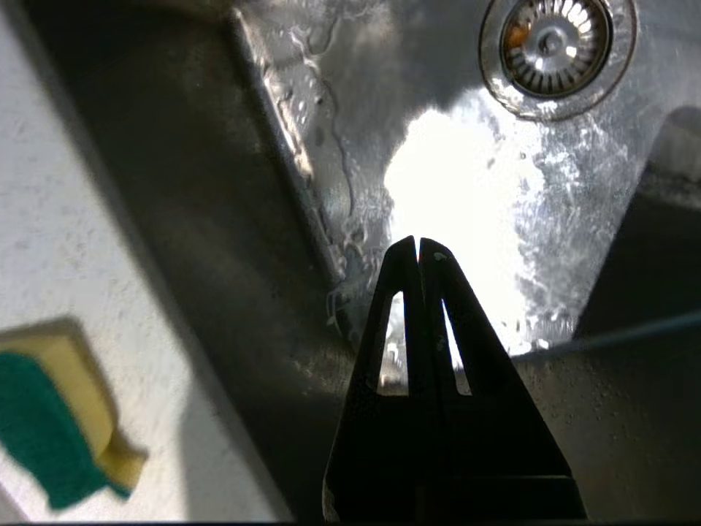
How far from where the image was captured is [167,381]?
24.0cm

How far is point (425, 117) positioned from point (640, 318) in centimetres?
26.4

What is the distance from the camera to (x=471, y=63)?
0.385 meters

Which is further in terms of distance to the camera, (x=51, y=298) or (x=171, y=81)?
(x=171, y=81)

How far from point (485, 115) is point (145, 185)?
0.281 metres

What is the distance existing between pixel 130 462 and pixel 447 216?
305 millimetres

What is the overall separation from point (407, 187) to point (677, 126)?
0.745 feet

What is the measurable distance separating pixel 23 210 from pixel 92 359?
76 millimetres

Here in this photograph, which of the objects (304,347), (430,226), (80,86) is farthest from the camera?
(430,226)

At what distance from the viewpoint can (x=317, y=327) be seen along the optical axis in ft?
1.274

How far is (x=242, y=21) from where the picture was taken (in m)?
0.387

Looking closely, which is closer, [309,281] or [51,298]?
[51,298]

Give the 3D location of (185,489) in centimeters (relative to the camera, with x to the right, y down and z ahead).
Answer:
(-9.1, 12.5, 26.6)

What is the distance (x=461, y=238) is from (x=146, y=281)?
0.288 meters

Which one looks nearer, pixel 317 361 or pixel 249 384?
pixel 249 384

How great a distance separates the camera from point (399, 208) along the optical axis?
1.423 feet

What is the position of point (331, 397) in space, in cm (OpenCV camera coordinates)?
(-1.5, 10.5, 37.5)

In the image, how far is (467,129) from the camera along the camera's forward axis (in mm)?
403

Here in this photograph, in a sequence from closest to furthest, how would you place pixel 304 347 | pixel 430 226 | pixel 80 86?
pixel 80 86
pixel 304 347
pixel 430 226

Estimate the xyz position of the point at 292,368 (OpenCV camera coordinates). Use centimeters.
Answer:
(-3.9, 7.2, 32.7)

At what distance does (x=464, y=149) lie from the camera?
0.409 meters

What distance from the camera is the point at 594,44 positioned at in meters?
0.366

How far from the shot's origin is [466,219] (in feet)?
1.404
